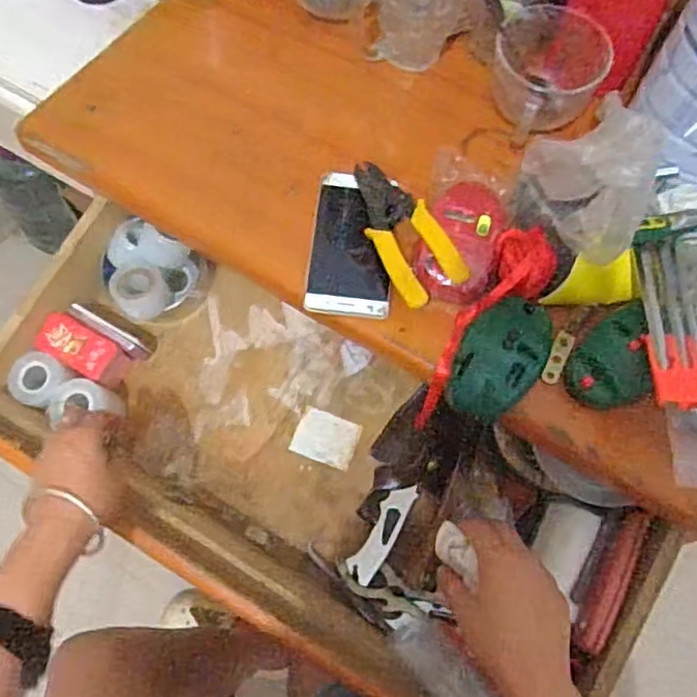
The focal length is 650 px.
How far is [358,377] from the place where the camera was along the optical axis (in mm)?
698

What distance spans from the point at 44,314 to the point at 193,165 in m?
0.22

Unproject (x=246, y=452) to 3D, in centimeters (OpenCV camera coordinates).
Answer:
(-10.8, 11.0, 69.4)

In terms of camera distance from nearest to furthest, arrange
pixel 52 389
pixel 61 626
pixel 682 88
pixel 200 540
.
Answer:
pixel 682 88
pixel 200 540
pixel 52 389
pixel 61 626

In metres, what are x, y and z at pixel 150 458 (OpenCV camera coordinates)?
(-0.212, 0.118, 0.697)

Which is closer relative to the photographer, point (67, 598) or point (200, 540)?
point (200, 540)

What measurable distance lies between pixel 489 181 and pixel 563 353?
0.19m

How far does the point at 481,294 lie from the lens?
53.1cm

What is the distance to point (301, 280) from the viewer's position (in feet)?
1.83

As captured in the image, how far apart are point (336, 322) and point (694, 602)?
0.98m

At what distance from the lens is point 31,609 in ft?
1.43

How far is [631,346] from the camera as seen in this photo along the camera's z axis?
1.637ft

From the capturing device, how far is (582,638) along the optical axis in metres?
0.55

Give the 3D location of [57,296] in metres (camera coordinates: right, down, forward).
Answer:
(-0.302, -0.054, 0.671)

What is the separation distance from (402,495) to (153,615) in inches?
26.91

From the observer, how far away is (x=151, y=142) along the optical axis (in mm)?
611

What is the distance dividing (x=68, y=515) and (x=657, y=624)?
106.4 cm

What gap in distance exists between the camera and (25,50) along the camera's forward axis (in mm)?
920

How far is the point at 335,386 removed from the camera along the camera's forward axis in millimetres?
699

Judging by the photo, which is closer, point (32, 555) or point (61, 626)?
point (32, 555)

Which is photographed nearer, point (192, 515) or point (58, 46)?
point (192, 515)

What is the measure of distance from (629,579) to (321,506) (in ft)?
0.96

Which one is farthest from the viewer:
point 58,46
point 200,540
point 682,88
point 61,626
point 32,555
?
point 61,626
